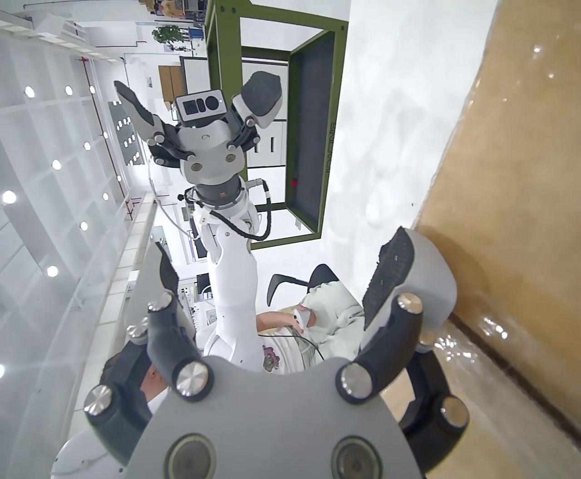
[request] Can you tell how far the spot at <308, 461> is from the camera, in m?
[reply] Approx. 0.044 m
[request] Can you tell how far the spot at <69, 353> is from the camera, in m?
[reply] Approx. 4.126 m
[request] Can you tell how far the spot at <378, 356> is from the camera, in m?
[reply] Approx. 0.062 m
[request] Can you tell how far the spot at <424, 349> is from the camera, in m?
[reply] Approx. 0.075 m
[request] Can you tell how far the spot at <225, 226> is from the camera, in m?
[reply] Approx. 0.319 m
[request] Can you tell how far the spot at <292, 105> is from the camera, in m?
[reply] Approx. 0.859 m
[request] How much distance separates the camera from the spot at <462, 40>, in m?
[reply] Approx. 0.180 m
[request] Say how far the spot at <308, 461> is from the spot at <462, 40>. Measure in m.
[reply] Approx. 0.314 m
